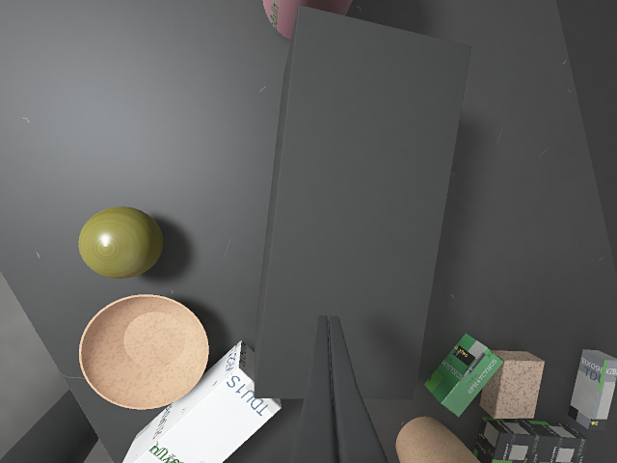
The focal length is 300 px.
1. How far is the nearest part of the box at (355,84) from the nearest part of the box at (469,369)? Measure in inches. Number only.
4
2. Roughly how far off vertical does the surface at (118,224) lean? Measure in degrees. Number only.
51
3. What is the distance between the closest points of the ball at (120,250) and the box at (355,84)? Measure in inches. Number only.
3
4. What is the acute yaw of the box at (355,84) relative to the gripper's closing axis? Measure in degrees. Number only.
83
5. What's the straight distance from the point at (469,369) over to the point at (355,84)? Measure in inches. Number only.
11
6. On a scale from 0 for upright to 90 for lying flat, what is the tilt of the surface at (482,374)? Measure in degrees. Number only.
90
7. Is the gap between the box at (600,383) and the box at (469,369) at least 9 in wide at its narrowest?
no
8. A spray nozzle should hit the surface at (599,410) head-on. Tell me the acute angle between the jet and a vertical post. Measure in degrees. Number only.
1
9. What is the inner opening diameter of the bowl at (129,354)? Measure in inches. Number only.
4
